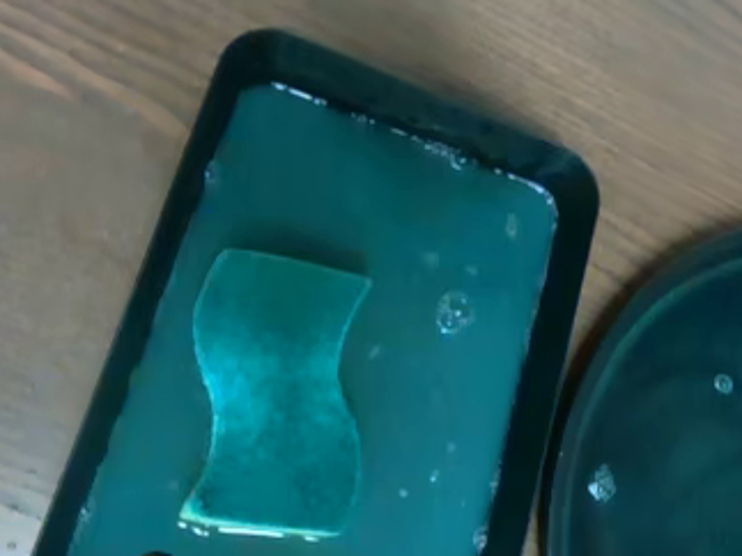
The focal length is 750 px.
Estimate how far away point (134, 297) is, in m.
0.304
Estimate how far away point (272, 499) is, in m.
0.304
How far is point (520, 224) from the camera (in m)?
0.392
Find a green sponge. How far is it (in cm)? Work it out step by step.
Location: (279, 302)
Endpoints: (267, 532), (286, 257)
Size in the image = √((286 - 267)² + (532 - 257)²) = 276 px
Actual size ≈ 11.5 cm
Depth = focal length · actual size / size in the image = 750 · 11.5 / 276 = 31.2 cm
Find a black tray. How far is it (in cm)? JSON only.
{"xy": [269, 58], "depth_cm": 34.3}
